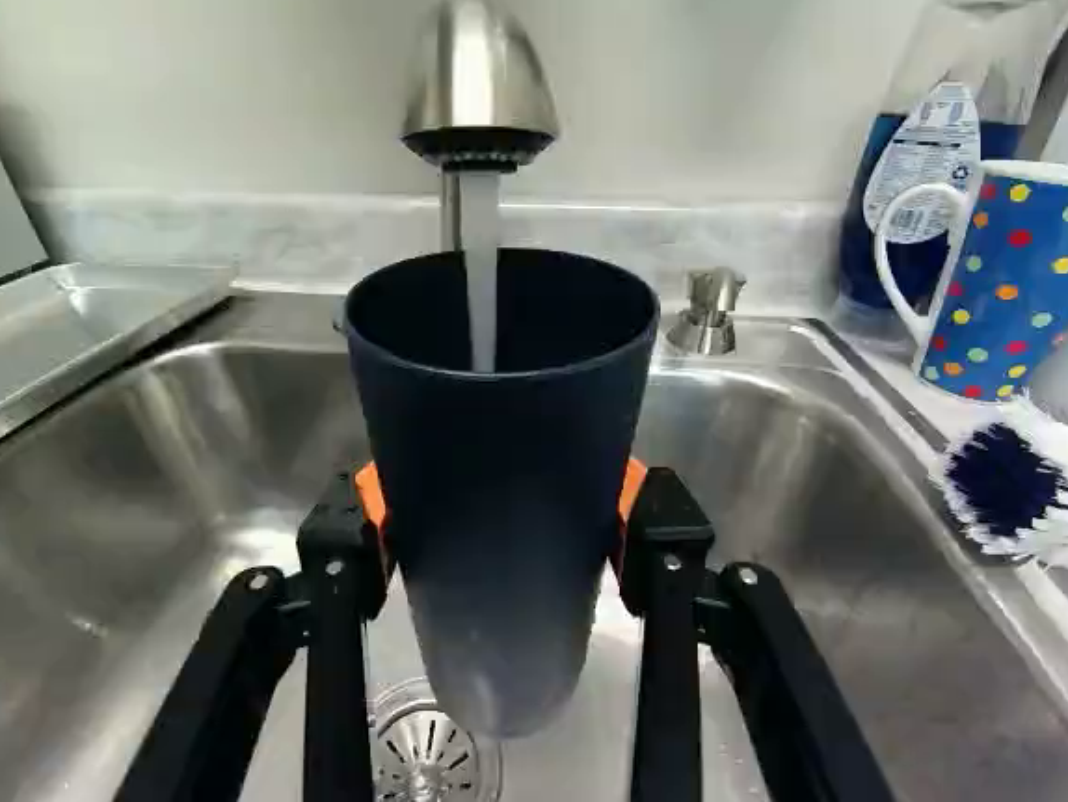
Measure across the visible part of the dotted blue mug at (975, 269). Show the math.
Physical size ~ 14.4 cm
Opposite edges: (975, 173), (975, 399)
Size in the image = 399 - 173 = 226 px
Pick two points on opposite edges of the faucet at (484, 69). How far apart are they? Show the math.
Physical size ~ 4.0 cm
Opposite edges: (408, 94), (534, 54)
Size in the image = sqrt((534 - 408)**2 + (94 - 54)**2) = 132 px
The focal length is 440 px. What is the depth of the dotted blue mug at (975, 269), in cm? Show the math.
Depth = focal length * physical size / size in the image = 440 * 14.4 / 226 = 28.0 cm
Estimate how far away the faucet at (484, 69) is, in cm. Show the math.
Depth = focal length * physical size / size in the image = 440 * 4.0 / 132 = 13.3 cm
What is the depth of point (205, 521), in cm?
40.8
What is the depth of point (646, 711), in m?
0.088
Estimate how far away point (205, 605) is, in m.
0.382
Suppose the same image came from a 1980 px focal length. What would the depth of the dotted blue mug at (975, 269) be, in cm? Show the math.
Depth = focal length * physical size / size in the image = 1980 * 14.4 / 226 = 126.2 cm
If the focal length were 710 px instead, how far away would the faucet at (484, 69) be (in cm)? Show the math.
Depth = focal length * physical size / size in the image = 710 * 4.0 / 132 = 21.5 cm
